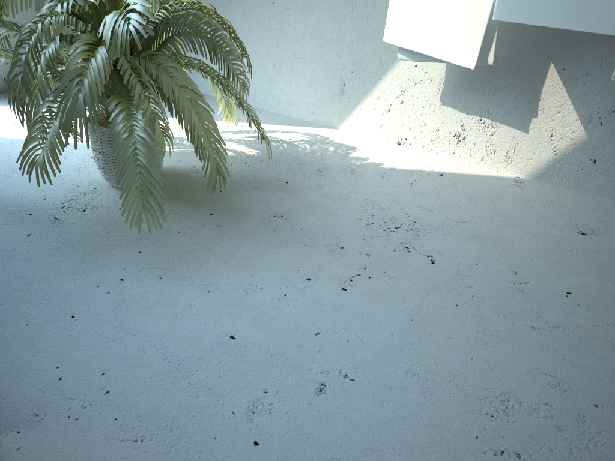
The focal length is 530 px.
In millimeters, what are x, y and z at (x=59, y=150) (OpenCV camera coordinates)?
(-749, -240, 1606)

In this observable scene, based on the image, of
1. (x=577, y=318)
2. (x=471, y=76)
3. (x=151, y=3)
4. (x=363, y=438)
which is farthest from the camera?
(x=471, y=76)

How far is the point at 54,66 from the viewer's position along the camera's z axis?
1.70 metres

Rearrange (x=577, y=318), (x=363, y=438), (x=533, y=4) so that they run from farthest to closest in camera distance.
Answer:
(x=533, y=4) > (x=577, y=318) > (x=363, y=438)

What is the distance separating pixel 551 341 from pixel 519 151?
1072 mm

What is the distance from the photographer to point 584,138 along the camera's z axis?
83.5 inches

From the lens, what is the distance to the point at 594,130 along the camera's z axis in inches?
82.1

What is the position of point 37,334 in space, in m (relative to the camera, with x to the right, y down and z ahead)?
(-0.73, 0.28, 1.44)

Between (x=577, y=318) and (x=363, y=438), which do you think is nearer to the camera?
(x=363, y=438)

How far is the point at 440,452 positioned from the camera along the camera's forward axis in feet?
3.81

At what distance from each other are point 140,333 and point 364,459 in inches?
27.2

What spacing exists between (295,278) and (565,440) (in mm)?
846

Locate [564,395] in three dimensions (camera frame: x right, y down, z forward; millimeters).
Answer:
(627, 404, 1301)

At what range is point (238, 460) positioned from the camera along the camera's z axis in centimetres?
114

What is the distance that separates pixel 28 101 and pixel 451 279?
58.4 inches

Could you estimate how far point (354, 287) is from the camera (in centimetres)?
164

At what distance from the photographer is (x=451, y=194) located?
7.15ft

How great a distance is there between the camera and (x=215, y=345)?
1422 millimetres

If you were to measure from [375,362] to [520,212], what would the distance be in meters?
1.03

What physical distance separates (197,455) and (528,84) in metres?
1.85

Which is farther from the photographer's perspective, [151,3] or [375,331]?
[151,3]

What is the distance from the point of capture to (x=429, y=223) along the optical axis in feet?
6.49
